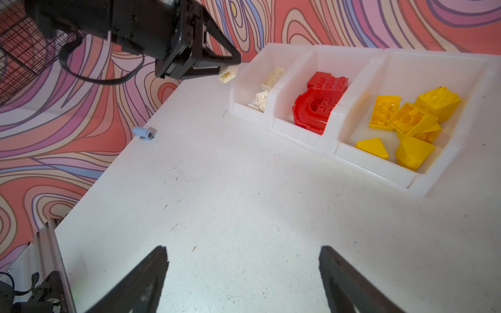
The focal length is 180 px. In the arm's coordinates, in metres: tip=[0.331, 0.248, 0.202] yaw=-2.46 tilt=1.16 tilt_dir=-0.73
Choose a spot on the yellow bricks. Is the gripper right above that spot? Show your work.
Yellow bricks: pixel (406, 119)
Going straight down, the gripper lands at: (290, 285)
Gap right in the image: about 0.194 m
Gap up in the image: about 0.171 m
Image right, in the arm's axes = (cos(yaw), sin(yaw)) = (cos(-2.46), sin(-2.46)) = (-0.777, -0.630)
Image up, in the arm's axes = (-sin(yaw), cos(yaw)) = (0.630, -0.777)
Move = gap right * image right + gap up * image up = 0.194 * (-0.777, -0.630) + 0.171 * (0.630, -0.777) = (-0.043, -0.255) m
Goal = tip + move = (0.331, 0.248) + (-0.043, -0.255) = (0.288, -0.007) m
Distance to move = sqrt((-0.043)^2 + (-0.255)^2) = 0.259 m
Lined up (within 0.02 m)? 0.259 >= 0.02, so no
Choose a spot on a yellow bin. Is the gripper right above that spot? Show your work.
Yellow bin: pixel (374, 167)
Going straight down, the gripper lands at: (290, 285)
Gap right in the image: about 0.136 m
Gap up in the image: about 0.119 m
Image right, in the arm's axes = (cos(yaw), sin(yaw)) = (cos(-2.46), sin(-2.46)) = (-0.777, -0.630)
Image up, in the arm's axes = (-sin(yaw), cos(yaw)) = (0.630, -0.777)
Move = gap right * image right + gap up * image up = 0.136 * (-0.777, -0.630) + 0.119 * (0.630, -0.777) = (-0.031, -0.178) m
Goal = tip + move = (0.331, 0.248) + (-0.031, -0.178) = (0.300, 0.070) m
Distance to move = sqrt((-0.031)^2 + (-0.178)^2) = 0.181 m
Lined up (within 0.02 m)? 0.181 >= 0.02, so no
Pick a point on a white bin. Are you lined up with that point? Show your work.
White bin: pixel (246, 110)
Going straight down, the gripper lands at: (290, 285)
Gap right in the image: about -0.043 m
Gap up in the image: about 0.300 m
Image right, in the arm's axes = (cos(yaw), sin(yaw)) = (cos(-2.46), sin(-2.46)) = (-0.777, -0.630)
Image up, in the arm's axes = (-sin(yaw), cos(yaw)) = (0.630, -0.777)
Move = gap right * image right + gap up * image up = -0.043 * (-0.777, -0.630) + 0.300 * (0.630, -0.777) = (0.222, -0.206) m
Goal = tip + move = (0.331, 0.248) + (0.222, -0.206) = (0.553, 0.042) m
Distance to move = sqrt(0.222^2 + (-0.206)^2) = 0.303 m
Lined up (within 0.02 m)? 0.303 >= 0.02, so no
